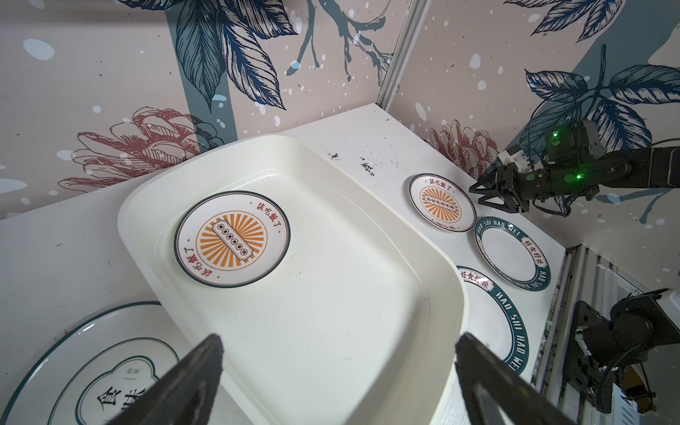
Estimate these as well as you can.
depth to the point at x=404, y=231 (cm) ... 42
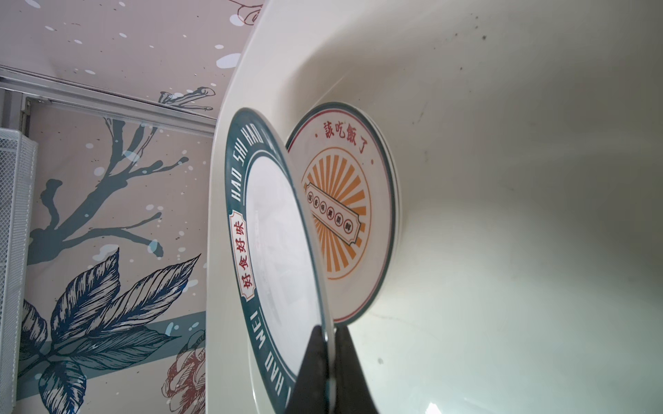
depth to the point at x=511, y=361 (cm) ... 11
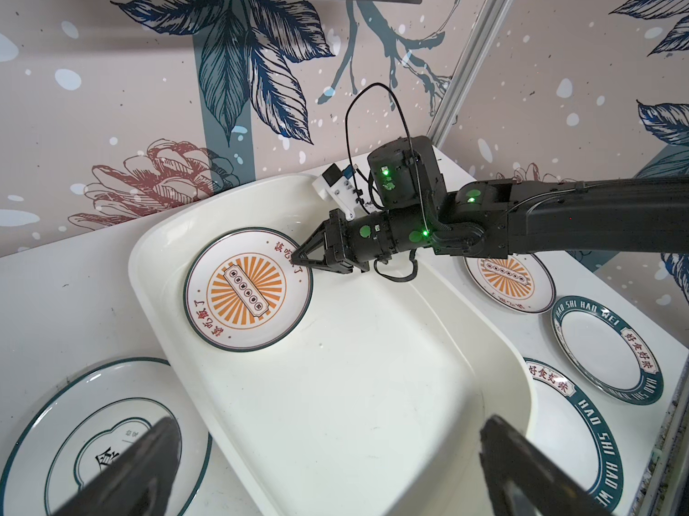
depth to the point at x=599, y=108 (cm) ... 62
